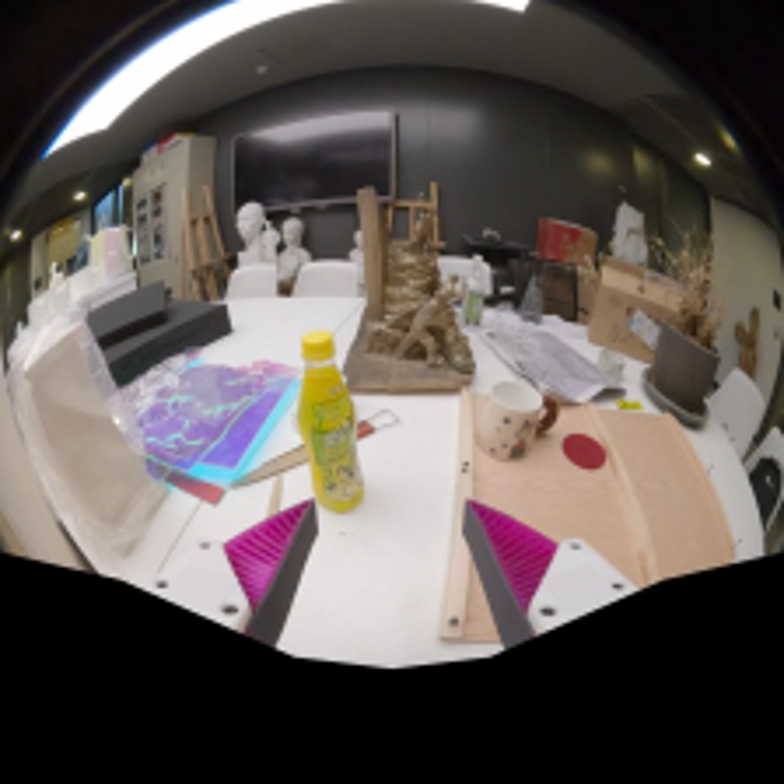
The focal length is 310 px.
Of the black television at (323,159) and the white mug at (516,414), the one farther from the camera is the black television.
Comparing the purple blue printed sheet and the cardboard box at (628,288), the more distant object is the cardboard box.
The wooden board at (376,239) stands 370 mm high.
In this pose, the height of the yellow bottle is 220 mm.
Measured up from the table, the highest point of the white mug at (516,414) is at 92 mm.
